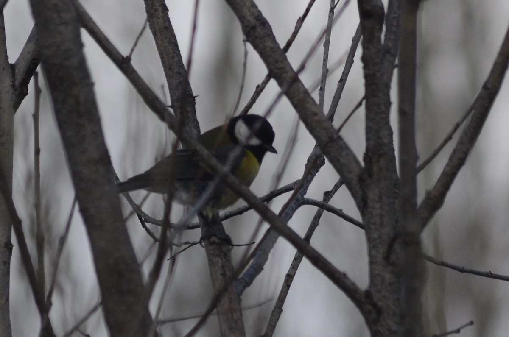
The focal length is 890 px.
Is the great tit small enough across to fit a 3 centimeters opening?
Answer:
nope
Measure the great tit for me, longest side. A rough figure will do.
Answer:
13 centimeters
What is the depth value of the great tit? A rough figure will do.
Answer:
69 centimeters
